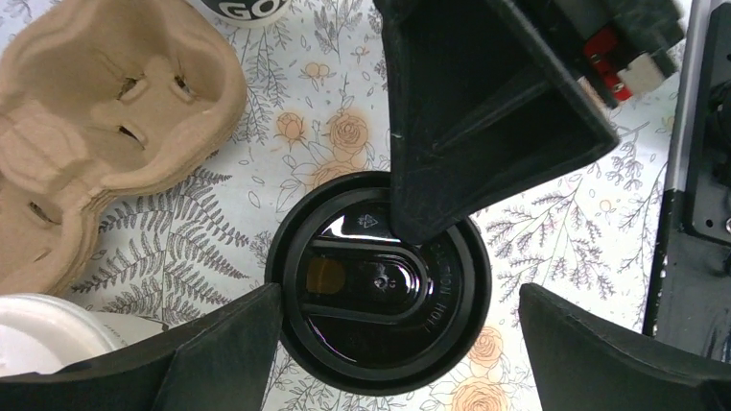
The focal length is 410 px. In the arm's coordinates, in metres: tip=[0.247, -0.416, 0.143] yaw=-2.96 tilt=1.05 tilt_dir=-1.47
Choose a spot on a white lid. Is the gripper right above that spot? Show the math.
White lid: pixel (55, 336)
Where the gripper would land: (400, 287)
Offset right in the picture ≈ -0.118 m
Offset up in the picture ≈ -0.018 m
Picture right, in the arm's axes = (cos(yaw), sin(yaw)) = (cos(-2.96), sin(-2.96)) = (-0.984, -0.181)
Picture up, in the arm's axes = (-sin(yaw), cos(yaw)) = (0.181, -0.984)
Move = offset right × picture right + offset up × picture up = -0.118 × (-0.984, -0.181) + (-0.018) × (0.181, -0.984) = (0.113, 0.039) m
Target = tip + move = (0.247, -0.416) + (0.113, 0.039) = (0.360, -0.377) m
Length of the move = √(0.113² + 0.039²) = 0.120 m
Lined up (within 0.02 m)? 0.120 ≥ 0.02, so no
